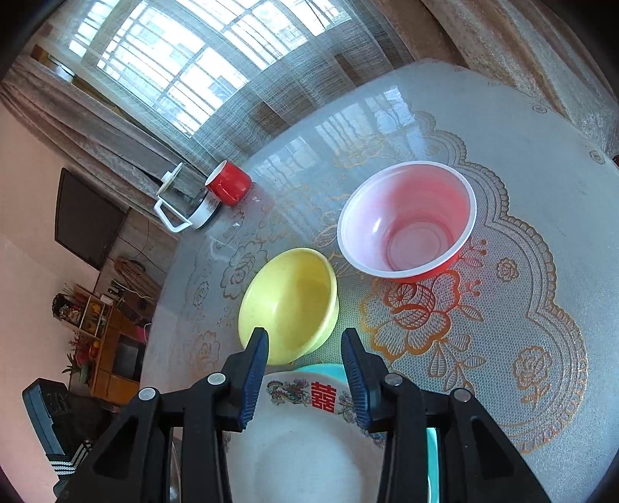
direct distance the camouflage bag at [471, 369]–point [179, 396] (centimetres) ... not found
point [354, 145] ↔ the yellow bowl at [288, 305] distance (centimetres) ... 28
